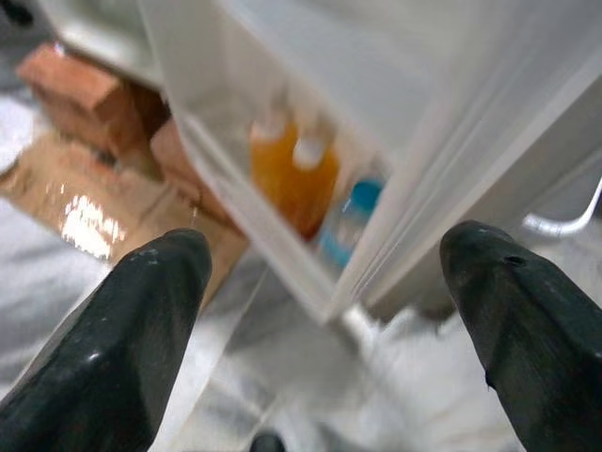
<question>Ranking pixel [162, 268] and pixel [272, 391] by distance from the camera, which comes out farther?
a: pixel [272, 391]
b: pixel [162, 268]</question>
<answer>a</answer>
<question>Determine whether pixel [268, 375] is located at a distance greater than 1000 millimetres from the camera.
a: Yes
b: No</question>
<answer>b</answer>
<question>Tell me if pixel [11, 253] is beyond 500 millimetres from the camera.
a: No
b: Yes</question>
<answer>b</answer>
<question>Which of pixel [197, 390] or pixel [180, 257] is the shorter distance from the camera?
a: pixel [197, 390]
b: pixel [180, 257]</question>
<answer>b</answer>
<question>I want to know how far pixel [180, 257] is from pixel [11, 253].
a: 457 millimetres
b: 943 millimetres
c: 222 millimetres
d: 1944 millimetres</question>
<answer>b</answer>
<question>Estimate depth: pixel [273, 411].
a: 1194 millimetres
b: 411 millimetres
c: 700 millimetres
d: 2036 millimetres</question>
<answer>c</answer>
